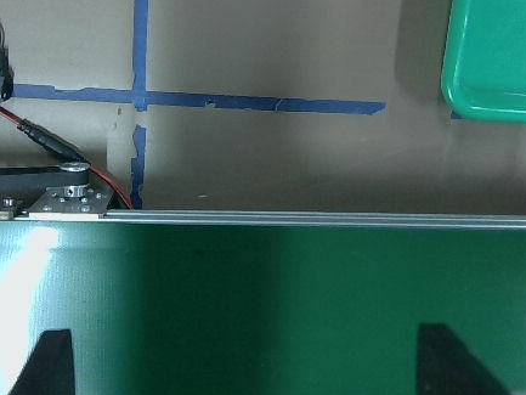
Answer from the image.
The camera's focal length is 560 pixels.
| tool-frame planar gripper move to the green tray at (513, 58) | 22.3 cm right / 8.6 cm up |
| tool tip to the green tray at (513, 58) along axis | 27.6 cm |
